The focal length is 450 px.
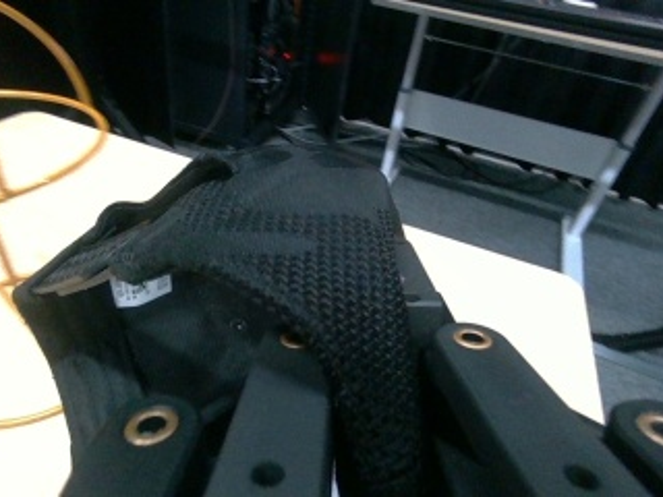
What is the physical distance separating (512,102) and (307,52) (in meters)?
0.920

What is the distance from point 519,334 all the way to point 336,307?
1.364 feet

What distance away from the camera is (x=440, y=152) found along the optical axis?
2183 millimetres

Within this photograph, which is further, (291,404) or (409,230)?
(409,230)

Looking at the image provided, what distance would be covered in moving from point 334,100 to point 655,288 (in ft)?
4.371

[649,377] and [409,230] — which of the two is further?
[649,377]

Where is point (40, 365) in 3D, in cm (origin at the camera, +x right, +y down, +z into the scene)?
(-22.4, 9.0, 33.5)

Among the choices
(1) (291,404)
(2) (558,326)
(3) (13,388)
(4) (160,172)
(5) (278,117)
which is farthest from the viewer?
(5) (278,117)

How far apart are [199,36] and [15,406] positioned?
1.486 metres

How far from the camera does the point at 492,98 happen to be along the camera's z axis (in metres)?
1.822

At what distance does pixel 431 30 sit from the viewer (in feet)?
5.437

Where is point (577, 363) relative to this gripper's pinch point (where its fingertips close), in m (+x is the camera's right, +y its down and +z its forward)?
(0.222, 0.100, 0.310)

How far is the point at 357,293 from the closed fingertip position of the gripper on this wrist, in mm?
38

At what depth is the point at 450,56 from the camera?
1775 mm

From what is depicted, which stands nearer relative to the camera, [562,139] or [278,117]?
[562,139]

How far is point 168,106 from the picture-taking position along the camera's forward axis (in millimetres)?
1596

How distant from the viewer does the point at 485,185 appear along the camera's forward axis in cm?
203.3

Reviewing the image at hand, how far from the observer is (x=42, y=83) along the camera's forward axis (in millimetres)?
1347

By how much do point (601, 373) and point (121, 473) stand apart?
142.3cm

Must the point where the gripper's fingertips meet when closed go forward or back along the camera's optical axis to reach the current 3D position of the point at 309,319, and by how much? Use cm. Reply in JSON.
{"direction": "back", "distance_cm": 4.2}

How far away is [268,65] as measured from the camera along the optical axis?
1968 mm

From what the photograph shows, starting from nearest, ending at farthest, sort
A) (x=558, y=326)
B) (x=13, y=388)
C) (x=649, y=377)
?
(x=13, y=388), (x=558, y=326), (x=649, y=377)

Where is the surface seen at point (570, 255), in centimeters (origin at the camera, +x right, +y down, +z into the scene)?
(83.5, 2.5, 160.3)

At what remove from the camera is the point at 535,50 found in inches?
66.20

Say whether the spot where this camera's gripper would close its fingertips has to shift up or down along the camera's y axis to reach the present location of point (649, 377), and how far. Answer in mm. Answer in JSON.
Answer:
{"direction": "down", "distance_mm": 342}

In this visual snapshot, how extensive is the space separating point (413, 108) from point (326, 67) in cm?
42.9

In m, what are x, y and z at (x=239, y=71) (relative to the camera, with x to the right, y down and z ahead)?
(-0.325, -0.623, 1.567)
